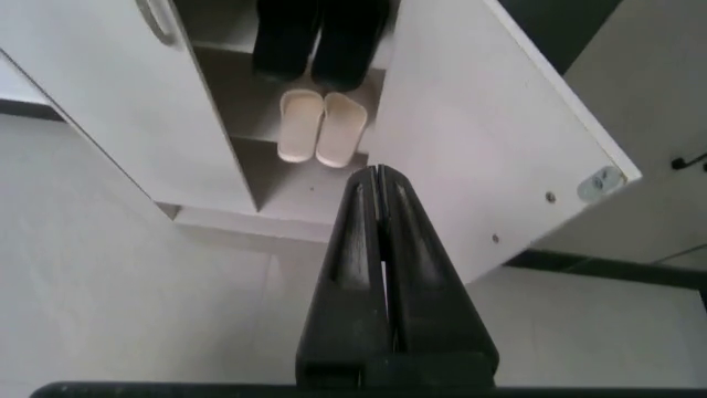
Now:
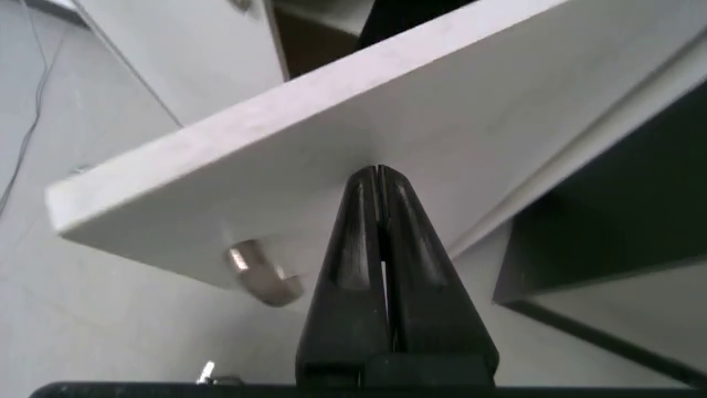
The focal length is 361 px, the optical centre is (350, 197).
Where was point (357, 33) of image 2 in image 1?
[251, 50]
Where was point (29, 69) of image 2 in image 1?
out of view
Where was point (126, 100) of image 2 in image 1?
[46, 166]
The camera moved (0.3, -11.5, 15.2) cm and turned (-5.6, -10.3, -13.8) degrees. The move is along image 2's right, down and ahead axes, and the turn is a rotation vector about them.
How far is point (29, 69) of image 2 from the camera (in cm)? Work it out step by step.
Same point in image 1: out of view, so can't triangulate
Depth: about 114.0 cm
